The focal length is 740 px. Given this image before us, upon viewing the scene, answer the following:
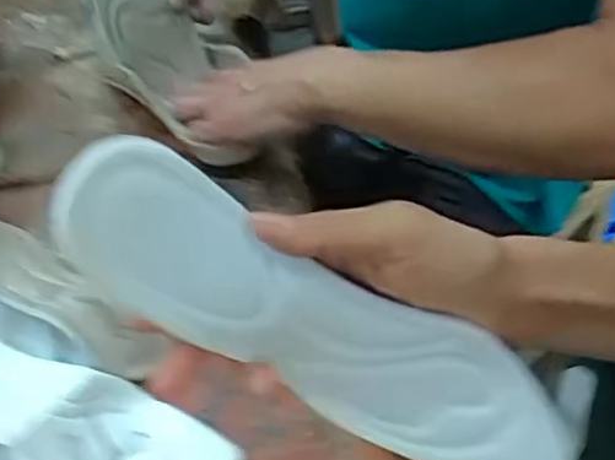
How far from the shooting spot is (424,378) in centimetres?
31.9

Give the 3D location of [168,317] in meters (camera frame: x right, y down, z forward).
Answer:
(-0.051, 0.032, 0.274)

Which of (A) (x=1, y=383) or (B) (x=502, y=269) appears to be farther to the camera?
(A) (x=1, y=383)

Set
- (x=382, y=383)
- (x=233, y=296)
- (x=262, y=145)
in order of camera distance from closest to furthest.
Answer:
(x=233, y=296)
(x=382, y=383)
(x=262, y=145)

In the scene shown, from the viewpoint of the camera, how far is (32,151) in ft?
2.076

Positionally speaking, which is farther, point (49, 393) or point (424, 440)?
point (49, 393)

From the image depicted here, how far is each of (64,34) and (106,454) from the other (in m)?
0.513

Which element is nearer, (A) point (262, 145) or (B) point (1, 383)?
(B) point (1, 383)

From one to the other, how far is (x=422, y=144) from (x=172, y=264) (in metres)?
0.245

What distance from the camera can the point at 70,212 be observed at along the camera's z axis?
0.828 feet

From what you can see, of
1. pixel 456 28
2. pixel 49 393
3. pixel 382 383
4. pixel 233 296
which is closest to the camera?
pixel 233 296

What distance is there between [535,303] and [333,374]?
92 mm

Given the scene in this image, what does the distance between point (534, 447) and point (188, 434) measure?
194 millimetres

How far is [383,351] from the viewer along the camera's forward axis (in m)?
0.308

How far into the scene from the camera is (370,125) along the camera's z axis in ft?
1.616

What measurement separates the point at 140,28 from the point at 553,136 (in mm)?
397

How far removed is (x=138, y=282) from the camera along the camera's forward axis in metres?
0.265

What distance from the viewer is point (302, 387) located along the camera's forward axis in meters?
0.314

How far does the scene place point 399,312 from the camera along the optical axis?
0.298 m

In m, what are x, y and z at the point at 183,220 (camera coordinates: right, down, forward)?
(-0.044, -0.003, 0.268)

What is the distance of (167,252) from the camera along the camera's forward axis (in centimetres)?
26.7

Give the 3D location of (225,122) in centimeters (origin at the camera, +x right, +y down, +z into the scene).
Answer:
(-6.2, -8.1, 57.0)

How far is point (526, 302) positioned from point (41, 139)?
0.463 metres
